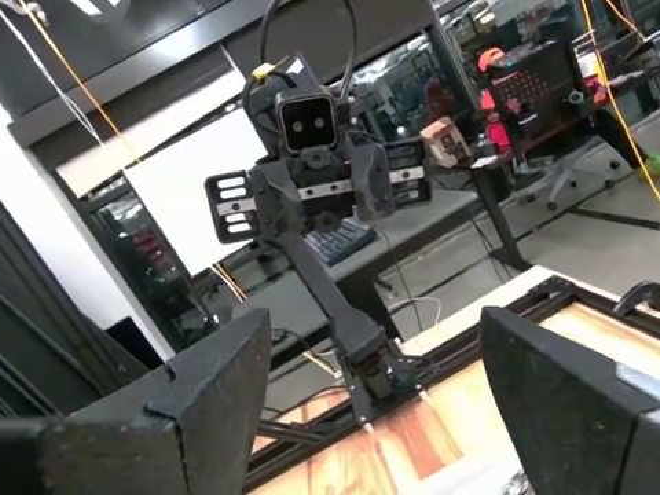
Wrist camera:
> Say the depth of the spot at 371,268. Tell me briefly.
3.7 ft or so.
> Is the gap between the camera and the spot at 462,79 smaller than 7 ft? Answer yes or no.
no
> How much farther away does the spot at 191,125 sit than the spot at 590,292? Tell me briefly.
That's about 8.9 ft.
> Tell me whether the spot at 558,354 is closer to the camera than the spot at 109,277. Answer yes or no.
yes
